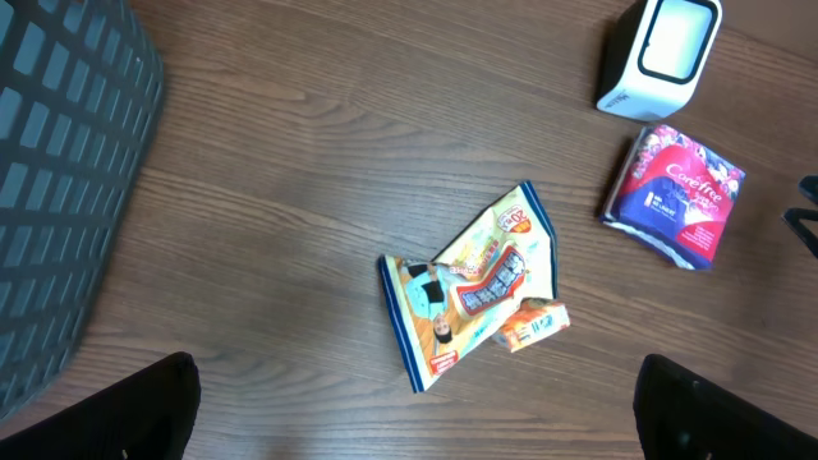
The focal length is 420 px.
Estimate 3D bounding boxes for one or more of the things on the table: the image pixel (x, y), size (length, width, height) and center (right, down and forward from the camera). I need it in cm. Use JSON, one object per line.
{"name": "crumpled snack wrapper", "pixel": [440, 309], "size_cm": [21.7, 11.9, 7.4], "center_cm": [7.0, 4.9, 43.3]}
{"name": "purple pink Carefree package", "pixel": [674, 194], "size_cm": [12.8, 12.7, 6.1], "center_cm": [29.6, -3.8, 48.0]}

